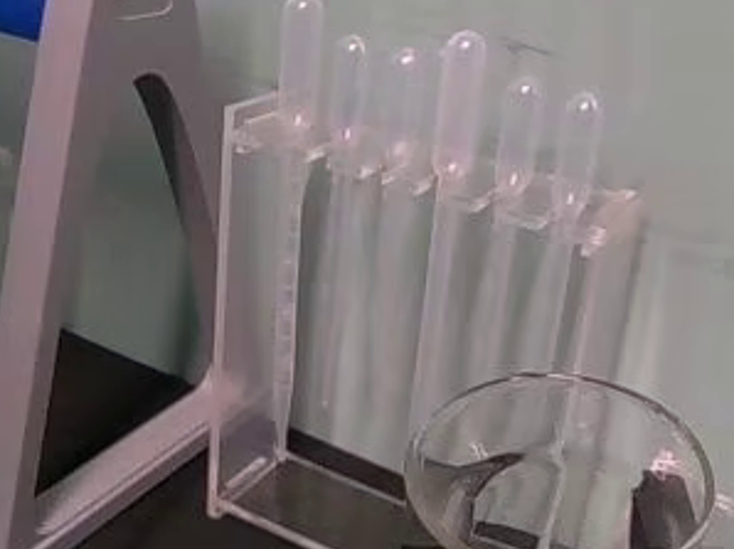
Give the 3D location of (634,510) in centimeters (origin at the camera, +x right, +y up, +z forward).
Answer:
(4.4, -3.9, 15.8)

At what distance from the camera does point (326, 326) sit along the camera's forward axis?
470mm

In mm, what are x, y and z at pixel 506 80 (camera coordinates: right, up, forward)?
(56, 79, 384)

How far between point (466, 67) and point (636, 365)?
0.502 ft

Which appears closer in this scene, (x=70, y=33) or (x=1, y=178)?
(x=70, y=33)

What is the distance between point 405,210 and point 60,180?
138mm

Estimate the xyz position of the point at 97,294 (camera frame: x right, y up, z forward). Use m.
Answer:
(-0.148, -0.010, 0.567)

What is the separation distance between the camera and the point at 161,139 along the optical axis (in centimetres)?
42.1

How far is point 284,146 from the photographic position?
376 mm

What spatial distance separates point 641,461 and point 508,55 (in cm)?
25.1

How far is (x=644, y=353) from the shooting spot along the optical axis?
0.393 metres

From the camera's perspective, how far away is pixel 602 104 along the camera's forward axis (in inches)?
14.34

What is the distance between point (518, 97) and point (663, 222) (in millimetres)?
87

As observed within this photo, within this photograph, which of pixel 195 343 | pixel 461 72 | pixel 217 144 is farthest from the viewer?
pixel 195 343

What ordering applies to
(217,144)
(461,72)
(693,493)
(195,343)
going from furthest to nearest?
1. (195,343)
2. (217,144)
3. (461,72)
4. (693,493)

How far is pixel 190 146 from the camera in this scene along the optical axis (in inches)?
16.36

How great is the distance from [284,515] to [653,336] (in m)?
0.181

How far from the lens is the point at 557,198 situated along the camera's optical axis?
0.330m

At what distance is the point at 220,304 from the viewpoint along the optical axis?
0.406 metres

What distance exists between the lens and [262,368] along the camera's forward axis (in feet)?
1.450

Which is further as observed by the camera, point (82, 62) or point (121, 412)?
point (121, 412)

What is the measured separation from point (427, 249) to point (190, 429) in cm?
14.9

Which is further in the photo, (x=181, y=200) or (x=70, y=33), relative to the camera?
(x=181, y=200)
